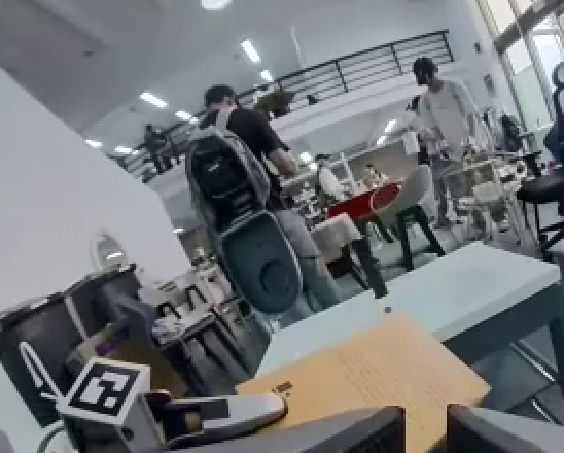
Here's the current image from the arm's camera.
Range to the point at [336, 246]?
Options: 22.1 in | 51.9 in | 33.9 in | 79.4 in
79.4 in
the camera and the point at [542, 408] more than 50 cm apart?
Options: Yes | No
Yes
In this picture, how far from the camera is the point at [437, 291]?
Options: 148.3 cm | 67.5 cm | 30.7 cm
67.5 cm
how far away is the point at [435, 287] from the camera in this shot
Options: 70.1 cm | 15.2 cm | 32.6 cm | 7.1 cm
70.1 cm
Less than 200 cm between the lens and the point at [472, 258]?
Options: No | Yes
Yes
